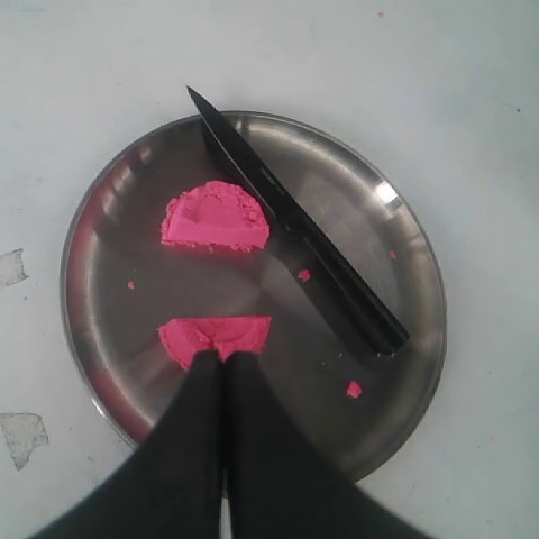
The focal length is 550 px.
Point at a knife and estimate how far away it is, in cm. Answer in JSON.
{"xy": [298, 230], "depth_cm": 38.4}
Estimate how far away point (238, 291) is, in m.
0.372
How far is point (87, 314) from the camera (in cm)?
33.7
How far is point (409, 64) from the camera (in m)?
0.485
